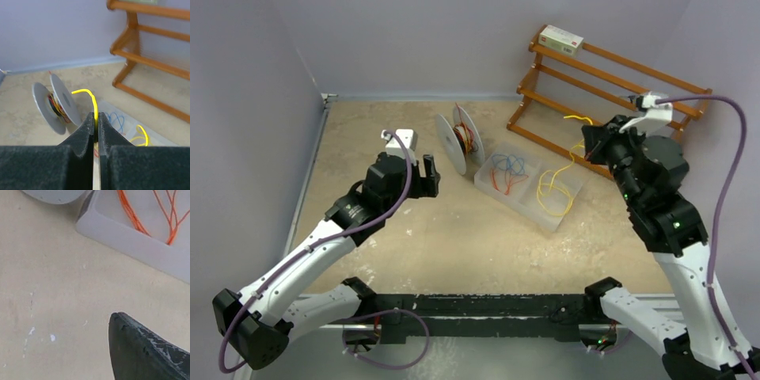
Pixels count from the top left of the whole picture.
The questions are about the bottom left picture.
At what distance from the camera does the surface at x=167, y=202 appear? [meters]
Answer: 0.450 meters
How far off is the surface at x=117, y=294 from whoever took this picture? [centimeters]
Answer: 41.1 centimeters
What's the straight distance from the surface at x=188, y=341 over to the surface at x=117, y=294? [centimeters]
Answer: 9.1 centimeters
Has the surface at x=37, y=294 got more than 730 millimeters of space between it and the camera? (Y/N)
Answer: N
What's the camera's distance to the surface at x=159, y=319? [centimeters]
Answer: 42.2 centimeters
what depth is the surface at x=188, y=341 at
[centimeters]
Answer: 42.9 centimeters
